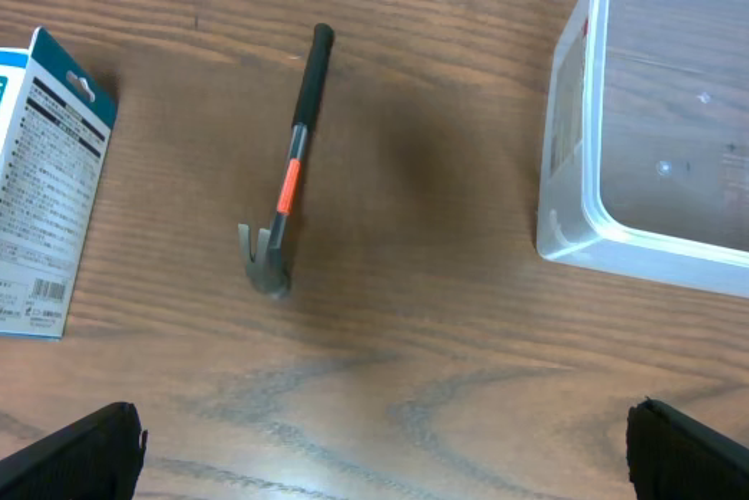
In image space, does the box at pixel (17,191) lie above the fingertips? Yes.
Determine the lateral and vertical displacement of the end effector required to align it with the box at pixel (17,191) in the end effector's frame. Left: 18.3 cm, then up: 0.4 cm.
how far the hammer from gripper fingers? 18.5 cm.
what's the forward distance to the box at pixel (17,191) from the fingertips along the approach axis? 14.2 cm.
